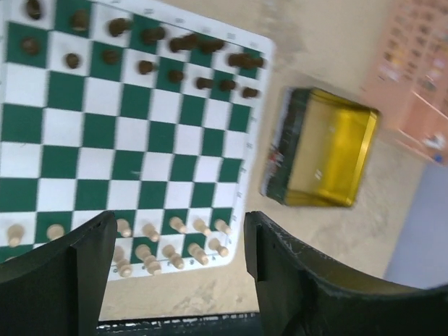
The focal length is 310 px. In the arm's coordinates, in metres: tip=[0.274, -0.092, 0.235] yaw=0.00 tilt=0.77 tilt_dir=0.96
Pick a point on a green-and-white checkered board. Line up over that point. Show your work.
Green-and-white checkered board: pixel (103, 137)
Where the gripper would land: (92, 146)
Offset right in the image: about 0.012 m
Offset up in the image: about 0.010 m
Image right, in the arm's axes = (cos(yaw), sin(yaw)) = (cos(0.00), sin(0.00)) = (1.000, 0.000)
Image up, in the arm's axes = (-sin(yaw), cos(yaw)) = (0.000, 1.000)
Move = offset right * image right + offset up * image up = 0.012 * (1.000, 0.000) + 0.010 * (0.000, 1.000) = (0.012, 0.010) m
New position = tip + move = (0.274, -0.092) + (0.012, 0.010) = (0.286, -0.082) m
Length of the move = sqrt(0.012^2 + 0.010^2) = 0.016 m
Lined up to begin with (within 0.02 m)? 0.016 < 0.02, so yes
